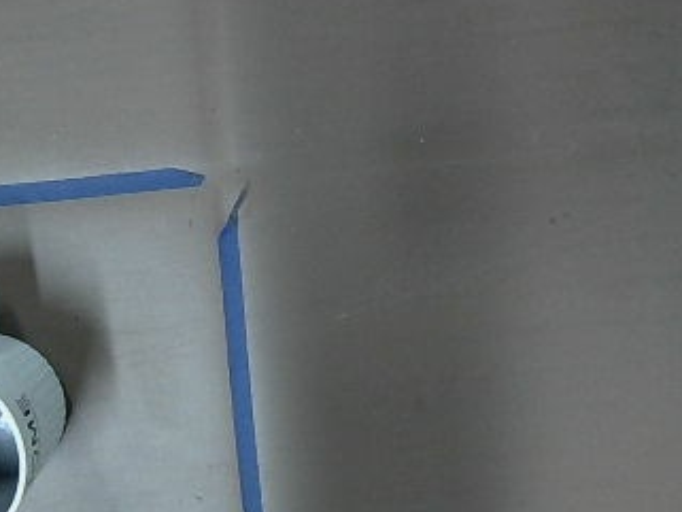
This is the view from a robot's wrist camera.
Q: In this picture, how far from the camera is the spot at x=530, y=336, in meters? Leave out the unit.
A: 0.486
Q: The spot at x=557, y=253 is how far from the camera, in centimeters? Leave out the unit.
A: 48.3
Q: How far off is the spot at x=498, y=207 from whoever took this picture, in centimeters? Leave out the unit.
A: 47.8
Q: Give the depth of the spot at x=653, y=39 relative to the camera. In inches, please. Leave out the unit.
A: 18.7
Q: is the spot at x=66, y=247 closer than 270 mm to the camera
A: nope
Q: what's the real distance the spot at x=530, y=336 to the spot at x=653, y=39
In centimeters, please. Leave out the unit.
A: 14.7
